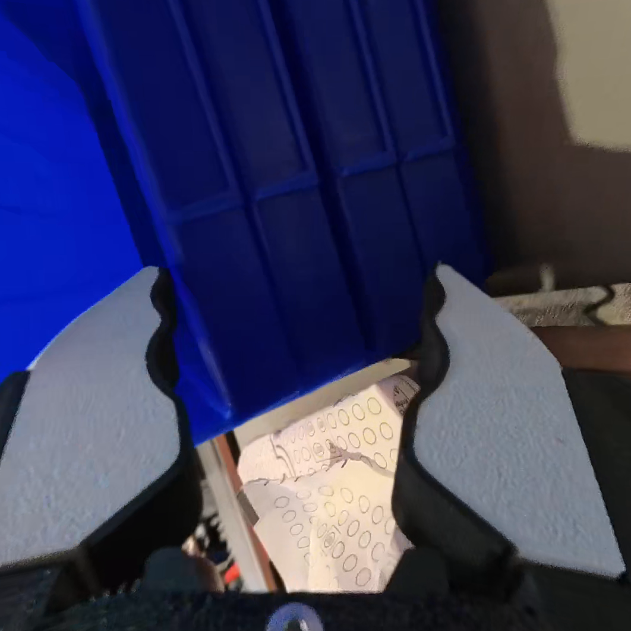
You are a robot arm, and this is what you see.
Tell me: pixel column 504, row 213 or the ribbed wall @ column 256, row 107, which is nearer the camera?
ribbed wall @ column 256, row 107
How much distance lies between the ribbed wall @ column 256, row 107 and pixel column 180, row 381, point to point? Measure in centimeters. Digits only.
8.9
I need the depth offset of pixel column 213, row 469 relative to pixel column 173, row 101, please. Measure in centimeters. Digits only.
179.3
Estimate the distance that separates pixel column 245, row 381 and pixel column 504, row 213. Measure in centimeters. Digits only.
12.6
Give me the depth of pixel column 173, row 86. Measure in centimeters. Digits only.
12.5
Tell me how far into the scene pixel column 180, row 381 sits, measured from the camera. Measure in centimeters. Digits only.
15.7
